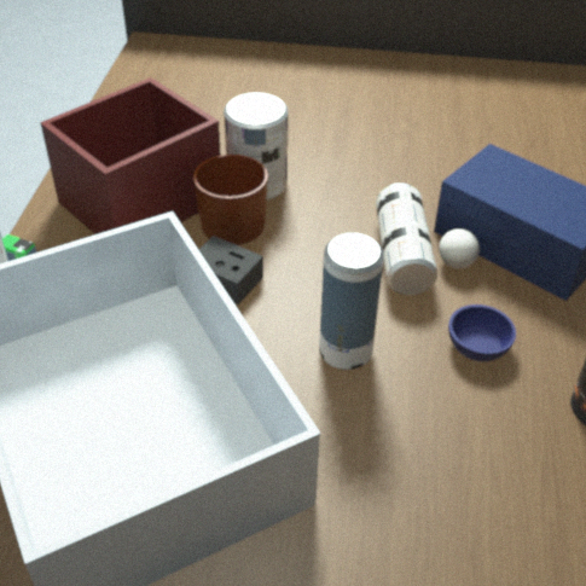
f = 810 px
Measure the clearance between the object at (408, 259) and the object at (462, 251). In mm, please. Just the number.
10

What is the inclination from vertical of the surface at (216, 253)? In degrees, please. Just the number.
90

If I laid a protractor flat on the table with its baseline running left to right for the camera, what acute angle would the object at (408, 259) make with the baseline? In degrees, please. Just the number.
89

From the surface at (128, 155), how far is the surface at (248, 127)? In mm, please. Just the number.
182

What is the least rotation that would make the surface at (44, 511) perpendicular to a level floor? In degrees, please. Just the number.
90

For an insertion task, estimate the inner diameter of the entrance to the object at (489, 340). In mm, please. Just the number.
59

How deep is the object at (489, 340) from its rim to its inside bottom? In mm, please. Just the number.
21

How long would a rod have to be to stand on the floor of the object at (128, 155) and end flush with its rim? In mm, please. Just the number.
105

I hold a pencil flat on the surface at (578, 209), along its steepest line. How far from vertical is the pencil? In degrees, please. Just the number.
90

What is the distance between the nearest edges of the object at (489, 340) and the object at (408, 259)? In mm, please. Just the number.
45

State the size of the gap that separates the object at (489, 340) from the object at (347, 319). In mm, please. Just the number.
74

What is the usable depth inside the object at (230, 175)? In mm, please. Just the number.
64

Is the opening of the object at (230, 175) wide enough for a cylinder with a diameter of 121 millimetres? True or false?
False

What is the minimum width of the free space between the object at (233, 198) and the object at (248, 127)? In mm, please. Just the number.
4

